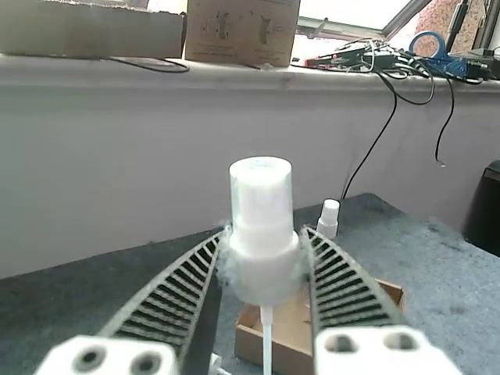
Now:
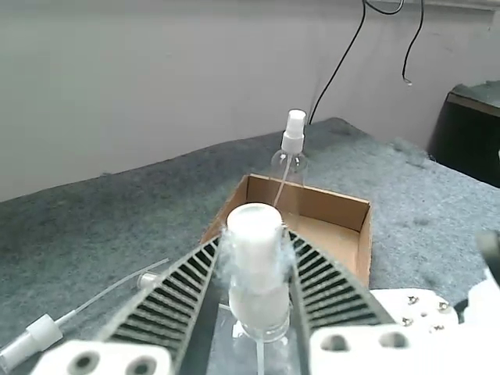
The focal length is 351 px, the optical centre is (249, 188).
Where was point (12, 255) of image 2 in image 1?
[66, 319]
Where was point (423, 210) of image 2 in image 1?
[460, 297]
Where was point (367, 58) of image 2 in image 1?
[399, 140]
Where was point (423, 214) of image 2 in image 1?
[459, 301]
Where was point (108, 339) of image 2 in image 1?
on the gripper
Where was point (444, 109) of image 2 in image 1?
[481, 185]
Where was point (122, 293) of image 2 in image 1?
hidden
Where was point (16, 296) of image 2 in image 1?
hidden
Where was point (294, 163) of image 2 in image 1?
hidden
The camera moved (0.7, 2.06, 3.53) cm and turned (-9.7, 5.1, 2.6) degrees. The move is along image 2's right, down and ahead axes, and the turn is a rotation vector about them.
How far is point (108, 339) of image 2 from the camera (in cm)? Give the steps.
In image 1: it moves with the camera, so can't triangulate
Depth by eye ~ 8.4 cm
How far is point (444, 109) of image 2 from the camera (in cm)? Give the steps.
In image 1: (481, 185)
Lens distortion: small
Corrected for the turn = (481, 185) rotated by (9.7, -5.1, -2.6) degrees = (440, 117)
Shift in y = 117 - 109 = 8 px, too small to triangulate
Depth by eye ~ 112.5 cm
